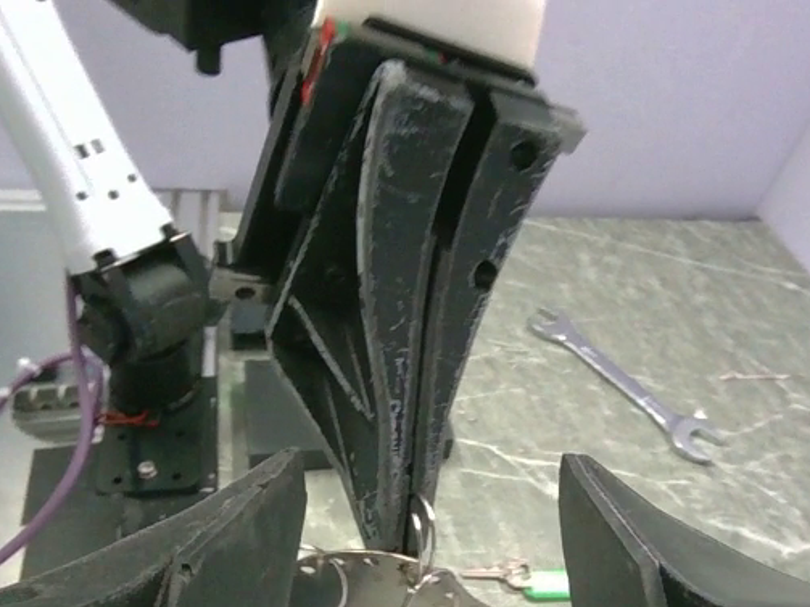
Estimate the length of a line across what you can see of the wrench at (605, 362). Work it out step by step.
Physical size ≈ 20.2 cm
Edges: (541, 308), (697, 439)
Size in pixels = √((697 − 541)² + (439 − 308)²) = 204 px
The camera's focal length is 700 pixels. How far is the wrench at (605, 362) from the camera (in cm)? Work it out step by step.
Depth = focal length × physical size ÷ size in pixels = 700 × 20.2 ÷ 204 = 69.3 cm
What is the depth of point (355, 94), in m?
0.163
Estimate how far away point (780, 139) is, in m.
0.890
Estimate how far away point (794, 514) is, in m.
0.595
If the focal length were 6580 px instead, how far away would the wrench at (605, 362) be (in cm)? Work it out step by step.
Depth = focal length × physical size ÷ size in pixels = 6580 × 20.2 ÷ 204 = 651.5 cm
